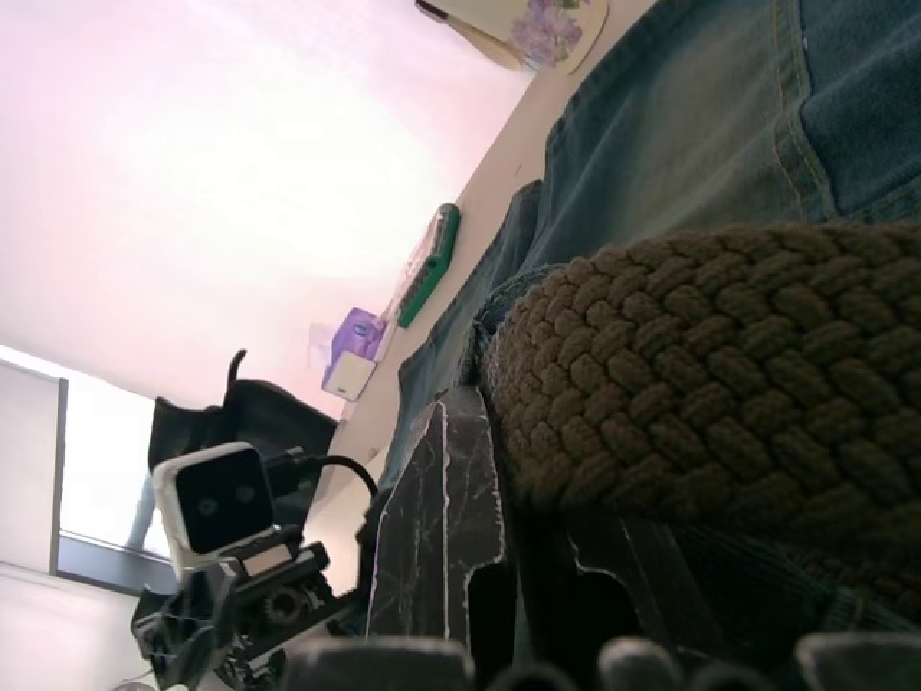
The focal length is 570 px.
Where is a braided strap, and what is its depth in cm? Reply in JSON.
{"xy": [721, 380], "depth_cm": 5.8}
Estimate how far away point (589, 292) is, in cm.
6.9
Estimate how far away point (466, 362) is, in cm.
12.2
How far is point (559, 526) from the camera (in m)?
0.063
